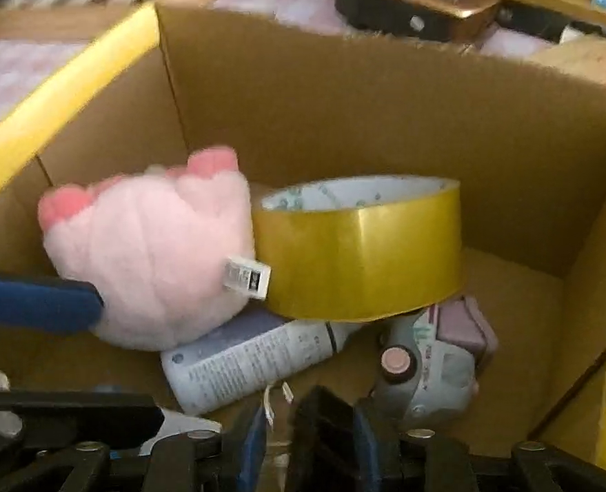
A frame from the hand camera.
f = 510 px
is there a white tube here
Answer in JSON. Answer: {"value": true}
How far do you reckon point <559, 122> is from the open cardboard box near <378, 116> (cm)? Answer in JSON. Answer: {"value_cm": 8.0}
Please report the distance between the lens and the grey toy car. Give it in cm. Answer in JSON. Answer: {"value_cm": 18.4}
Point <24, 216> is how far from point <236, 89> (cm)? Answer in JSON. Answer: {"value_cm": 11.9}
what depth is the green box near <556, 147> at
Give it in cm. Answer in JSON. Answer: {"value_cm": null}
